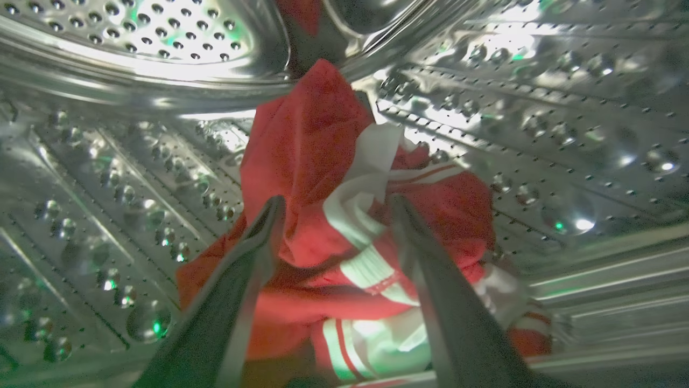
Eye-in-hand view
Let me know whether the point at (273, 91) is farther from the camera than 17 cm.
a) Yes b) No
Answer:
a) Yes
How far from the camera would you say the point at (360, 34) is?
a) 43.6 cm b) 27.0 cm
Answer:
b) 27.0 cm
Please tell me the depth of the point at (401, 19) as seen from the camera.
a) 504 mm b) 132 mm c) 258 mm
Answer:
c) 258 mm
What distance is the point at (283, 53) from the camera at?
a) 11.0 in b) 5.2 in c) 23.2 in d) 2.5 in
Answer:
a) 11.0 in
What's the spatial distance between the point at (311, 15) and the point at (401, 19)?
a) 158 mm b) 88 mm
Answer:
b) 88 mm
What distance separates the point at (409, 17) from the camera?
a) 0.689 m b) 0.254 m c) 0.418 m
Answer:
b) 0.254 m
